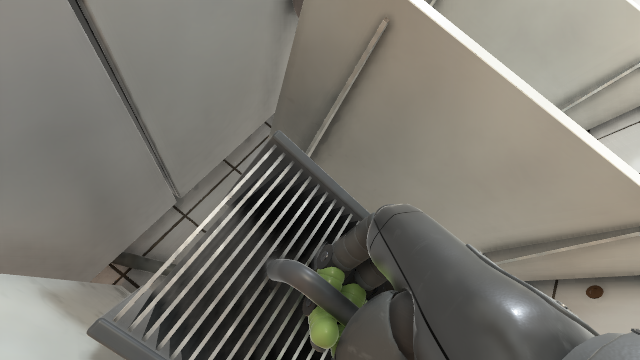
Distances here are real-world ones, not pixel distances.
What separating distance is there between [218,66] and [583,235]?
54.2 cm

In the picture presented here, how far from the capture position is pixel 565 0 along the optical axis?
54.0cm

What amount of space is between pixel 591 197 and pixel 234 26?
18.88 inches

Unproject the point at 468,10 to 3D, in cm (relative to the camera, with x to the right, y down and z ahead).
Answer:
(33.3, -38.0, 64.0)

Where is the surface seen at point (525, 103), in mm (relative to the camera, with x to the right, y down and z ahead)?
(225, -84, 313)

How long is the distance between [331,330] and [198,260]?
0.414 feet

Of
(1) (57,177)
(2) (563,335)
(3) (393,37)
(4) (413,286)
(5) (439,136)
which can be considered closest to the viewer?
(2) (563,335)

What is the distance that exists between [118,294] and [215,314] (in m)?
0.43

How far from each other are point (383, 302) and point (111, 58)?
28.4 cm

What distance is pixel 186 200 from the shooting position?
645 mm

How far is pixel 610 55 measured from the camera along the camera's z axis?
0.56 meters

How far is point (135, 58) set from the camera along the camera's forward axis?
25.9cm

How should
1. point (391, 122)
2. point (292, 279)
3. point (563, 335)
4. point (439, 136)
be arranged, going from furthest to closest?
point (391, 122)
point (439, 136)
point (292, 279)
point (563, 335)

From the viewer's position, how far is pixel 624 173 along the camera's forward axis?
306 mm

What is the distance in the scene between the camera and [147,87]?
296 millimetres

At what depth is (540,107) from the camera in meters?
0.31

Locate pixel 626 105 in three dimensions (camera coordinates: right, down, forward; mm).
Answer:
(641, -156, 598)

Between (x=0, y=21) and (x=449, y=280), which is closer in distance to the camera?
(x=449, y=280)

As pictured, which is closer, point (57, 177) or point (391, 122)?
point (57, 177)

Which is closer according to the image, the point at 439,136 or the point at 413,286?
the point at 413,286

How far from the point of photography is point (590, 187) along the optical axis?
33.7 centimetres

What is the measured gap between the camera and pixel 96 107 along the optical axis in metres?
0.26

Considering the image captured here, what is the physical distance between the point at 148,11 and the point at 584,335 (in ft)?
1.05
